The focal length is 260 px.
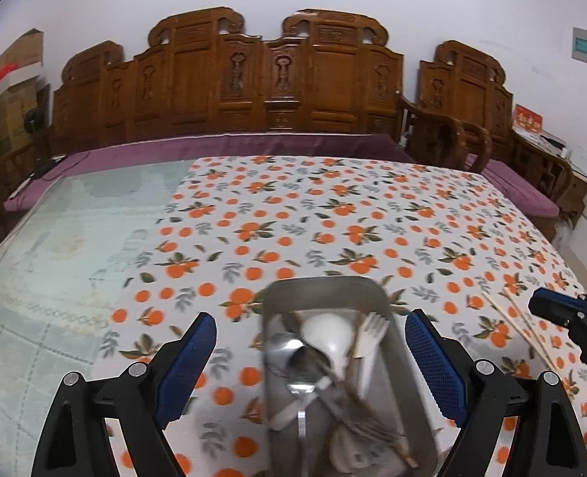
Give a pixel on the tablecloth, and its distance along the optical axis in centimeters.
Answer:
(355,226), 41.9 centimeters

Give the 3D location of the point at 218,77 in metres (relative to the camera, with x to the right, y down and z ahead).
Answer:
(-0.376, -0.773, 1.070)

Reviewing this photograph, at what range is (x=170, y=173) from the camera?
0.567 metres

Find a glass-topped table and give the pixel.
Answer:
(76, 226)

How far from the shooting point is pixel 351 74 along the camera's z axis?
107.6 centimetres

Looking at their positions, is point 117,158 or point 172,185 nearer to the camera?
point 172,185

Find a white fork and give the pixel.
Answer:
(372,337)

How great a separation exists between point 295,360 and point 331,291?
8.4 cm

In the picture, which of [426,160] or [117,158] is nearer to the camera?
[426,160]

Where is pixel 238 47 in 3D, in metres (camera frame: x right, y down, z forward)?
(-0.280, -0.915, 1.011)

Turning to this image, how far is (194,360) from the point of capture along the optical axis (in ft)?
0.295

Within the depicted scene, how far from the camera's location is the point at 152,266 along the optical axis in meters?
0.332

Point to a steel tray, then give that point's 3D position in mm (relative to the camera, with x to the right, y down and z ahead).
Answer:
[325,290], at (33, 54, 269)

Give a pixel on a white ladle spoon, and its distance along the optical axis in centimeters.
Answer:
(327, 331), 24.2 centimeters

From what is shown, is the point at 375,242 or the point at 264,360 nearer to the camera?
the point at 264,360

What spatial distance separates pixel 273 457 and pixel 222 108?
130.3cm

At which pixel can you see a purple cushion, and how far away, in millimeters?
(235, 144), 1019 millimeters

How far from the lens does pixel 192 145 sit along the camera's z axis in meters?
1.028

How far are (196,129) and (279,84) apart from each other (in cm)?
45.8

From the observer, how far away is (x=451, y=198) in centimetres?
52.2

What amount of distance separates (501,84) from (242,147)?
1551mm

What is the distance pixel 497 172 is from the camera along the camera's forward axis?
0.974 metres

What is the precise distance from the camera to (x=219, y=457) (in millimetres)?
161
